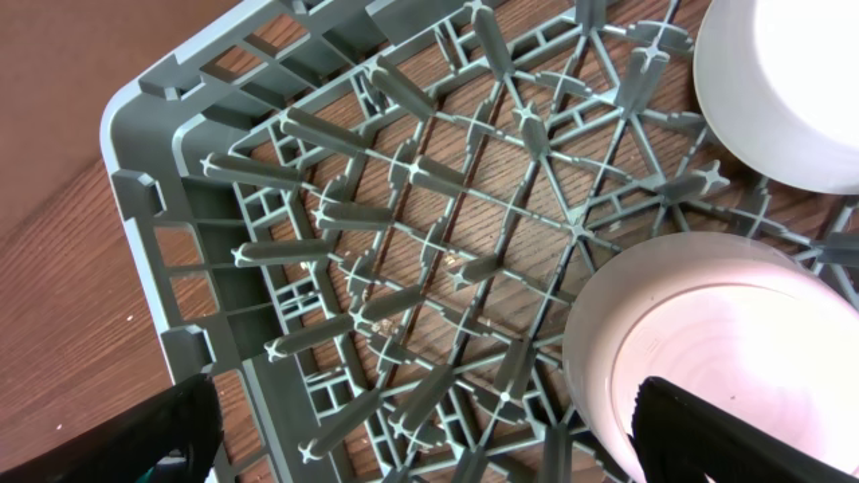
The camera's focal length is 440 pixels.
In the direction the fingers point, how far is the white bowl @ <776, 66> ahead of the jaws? 3.9 inches
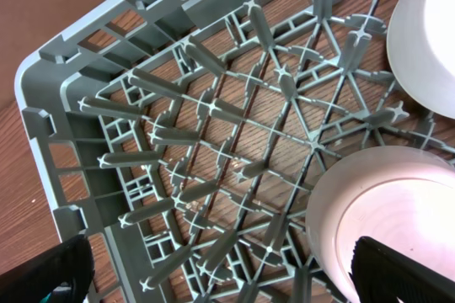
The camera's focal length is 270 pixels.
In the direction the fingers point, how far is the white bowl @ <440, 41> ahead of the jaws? 3.9 inches
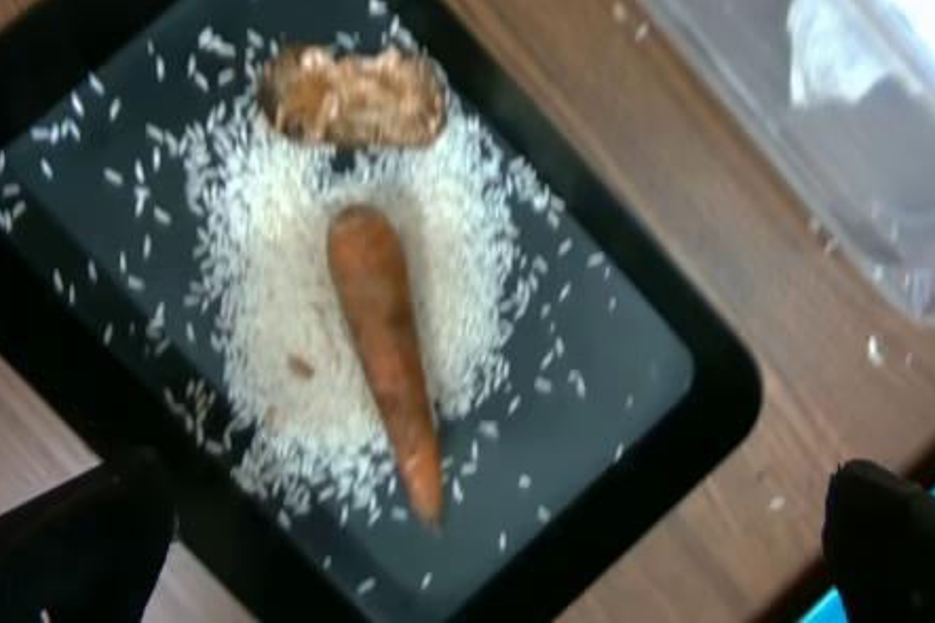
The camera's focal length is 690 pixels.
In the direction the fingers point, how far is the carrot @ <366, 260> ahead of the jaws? 5.4 inches
